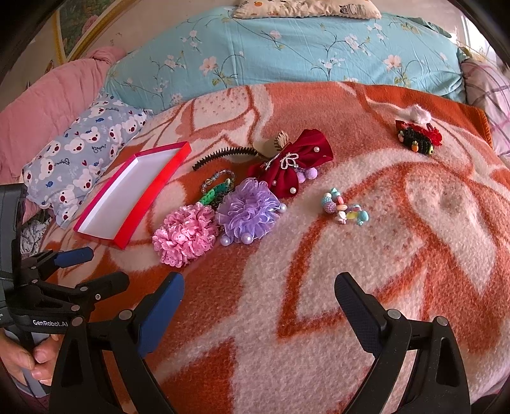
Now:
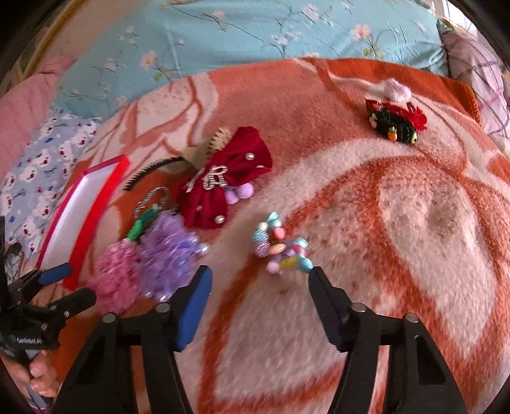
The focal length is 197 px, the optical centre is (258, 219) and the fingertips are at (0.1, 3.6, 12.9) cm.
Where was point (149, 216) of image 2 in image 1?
[221, 188]
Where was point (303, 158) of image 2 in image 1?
[351, 158]
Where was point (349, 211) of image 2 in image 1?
[385, 192]
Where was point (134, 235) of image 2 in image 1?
[207, 201]
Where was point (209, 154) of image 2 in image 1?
[276, 147]
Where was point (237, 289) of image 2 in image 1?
[314, 232]
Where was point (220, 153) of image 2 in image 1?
[292, 145]
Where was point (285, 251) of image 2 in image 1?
[347, 210]
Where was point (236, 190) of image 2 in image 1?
[305, 172]
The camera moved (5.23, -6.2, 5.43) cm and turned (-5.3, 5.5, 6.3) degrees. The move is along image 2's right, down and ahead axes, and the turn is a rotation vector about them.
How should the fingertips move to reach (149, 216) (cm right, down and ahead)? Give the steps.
Match in image 1: (221, 188)
Lens distortion: too large to triangulate
Depth by eye ≈ 22.8 cm
Right of the camera ≈ -14.1 cm
Down from the camera ≈ -0.4 cm
Offset = (right, down, depth) − fingertips = (-14.1, -0.4, 22.8) − (0.1, 3.6, 12.9) = (-14.2, -4.0, 9.9) cm
Would the fingertips close on that exact spot? no
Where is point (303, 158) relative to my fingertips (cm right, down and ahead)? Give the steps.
Match in image 1: (351, 158)
Lens distortion: too large to triangulate
Depth by eye ≈ 21.1 cm
Right of the camera ≈ 5.1 cm
Down from the camera ≈ -6.9 cm
Offset = (right, down, depth) − fingertips = (5.1, -6.9, 21.1) − (0.1, 3.6, 12.9) = (5.0, -10.5, 8.2) cm
Would the fingertips close on that exact spot? no
